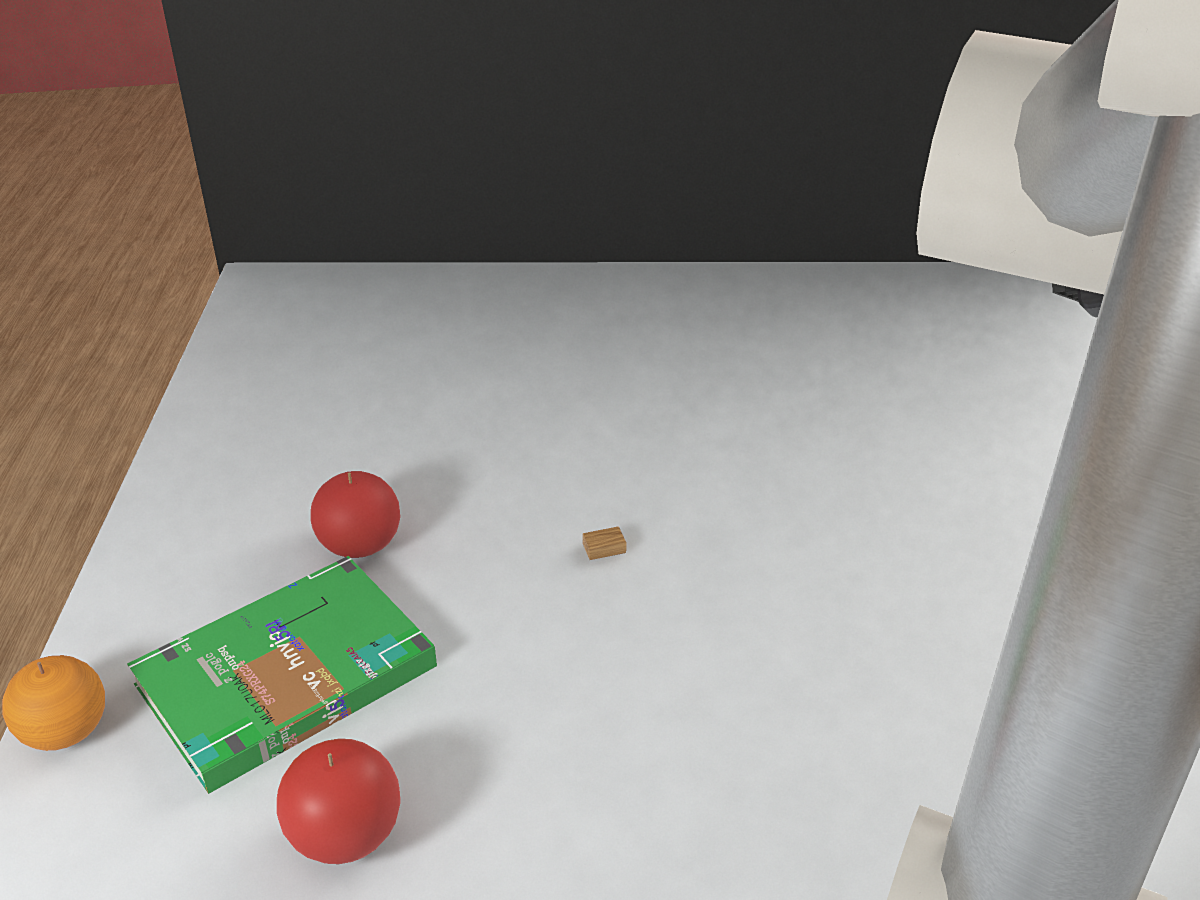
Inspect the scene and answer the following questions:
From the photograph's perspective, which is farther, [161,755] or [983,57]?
[161,755]

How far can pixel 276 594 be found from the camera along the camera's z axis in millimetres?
1028

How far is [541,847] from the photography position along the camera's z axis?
86.5 centimetres

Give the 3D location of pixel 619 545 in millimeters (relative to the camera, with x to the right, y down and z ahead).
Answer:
(17, 84, 1094)

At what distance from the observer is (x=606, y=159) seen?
1.435 metres

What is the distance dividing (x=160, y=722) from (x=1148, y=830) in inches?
28.08

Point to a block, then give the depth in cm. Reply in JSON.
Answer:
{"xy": [604, 543], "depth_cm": 109.1}

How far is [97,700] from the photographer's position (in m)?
0.919

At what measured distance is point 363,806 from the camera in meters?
0.816

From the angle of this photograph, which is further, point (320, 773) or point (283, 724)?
point (283, 724)

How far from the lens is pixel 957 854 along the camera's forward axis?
56.6 cm

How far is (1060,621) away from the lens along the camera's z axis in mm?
476

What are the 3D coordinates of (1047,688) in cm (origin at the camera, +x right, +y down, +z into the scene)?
(17.6, 9.4, 49.0)

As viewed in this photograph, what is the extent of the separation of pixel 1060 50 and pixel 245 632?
728 millimetres

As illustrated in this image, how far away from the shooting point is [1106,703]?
47.4 centimetres

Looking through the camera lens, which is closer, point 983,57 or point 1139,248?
point 1139,248

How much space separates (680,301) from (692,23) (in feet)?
0.999

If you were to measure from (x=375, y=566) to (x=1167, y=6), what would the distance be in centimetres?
84.9
